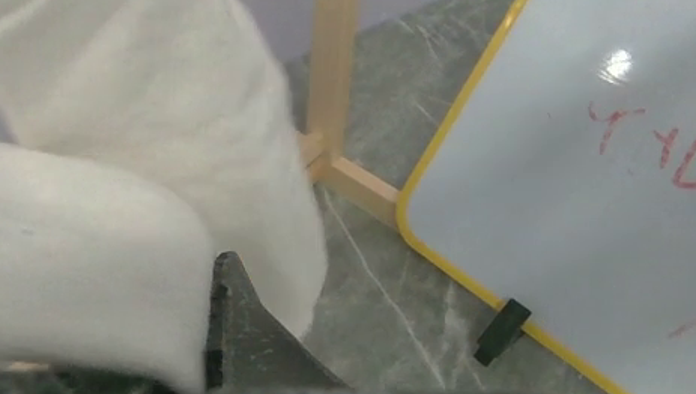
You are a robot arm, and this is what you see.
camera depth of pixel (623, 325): 13.9 inches
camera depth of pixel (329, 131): 17.1 inches
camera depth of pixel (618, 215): 14.0 inches
